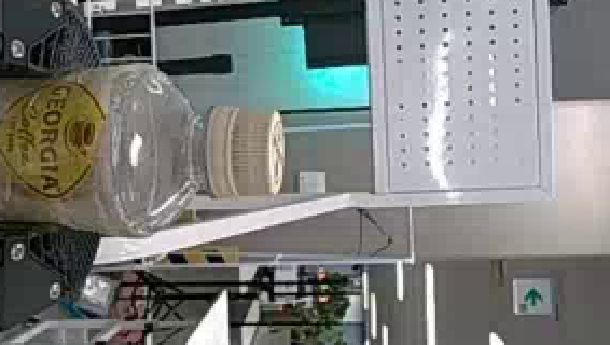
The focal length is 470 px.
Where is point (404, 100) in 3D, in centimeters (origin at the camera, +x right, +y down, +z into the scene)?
(10.6, -7.9, 51.7)

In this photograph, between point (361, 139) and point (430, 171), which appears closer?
point (430, 171)

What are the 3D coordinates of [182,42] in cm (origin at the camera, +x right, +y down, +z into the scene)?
(-58.8, -62.2, 215.8)

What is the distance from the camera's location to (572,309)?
283.2 centimetres

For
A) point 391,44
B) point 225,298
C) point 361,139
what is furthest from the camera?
point 361,139

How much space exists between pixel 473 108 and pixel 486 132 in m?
0.029

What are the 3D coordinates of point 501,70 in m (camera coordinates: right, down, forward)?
(0.209, -0.111, 0.516)

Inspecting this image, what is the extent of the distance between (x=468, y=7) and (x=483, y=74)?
0.242ft

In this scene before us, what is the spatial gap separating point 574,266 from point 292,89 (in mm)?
1936

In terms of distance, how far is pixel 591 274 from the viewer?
264.7 centimetres

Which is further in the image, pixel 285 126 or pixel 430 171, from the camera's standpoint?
pixel 285 126

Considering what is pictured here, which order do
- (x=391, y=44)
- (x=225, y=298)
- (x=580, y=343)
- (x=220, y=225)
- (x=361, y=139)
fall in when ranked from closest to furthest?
(x=220, y=225), (x=391, y=44), (x=225, y=298), (x=361, y=139), (x=580, y=343)

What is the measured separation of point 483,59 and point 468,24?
0.133ft

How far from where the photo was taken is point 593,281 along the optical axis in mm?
2633

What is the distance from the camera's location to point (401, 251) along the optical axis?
7.038 ft

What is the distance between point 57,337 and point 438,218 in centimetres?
169.4

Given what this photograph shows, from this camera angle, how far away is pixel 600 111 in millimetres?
2148

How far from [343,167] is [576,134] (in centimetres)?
102.7

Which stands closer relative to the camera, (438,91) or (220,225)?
(220,225)

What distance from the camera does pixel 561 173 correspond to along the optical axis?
2.158 m

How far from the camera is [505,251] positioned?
2.171 metres

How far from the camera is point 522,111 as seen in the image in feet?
1.708

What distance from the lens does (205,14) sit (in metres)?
1.373
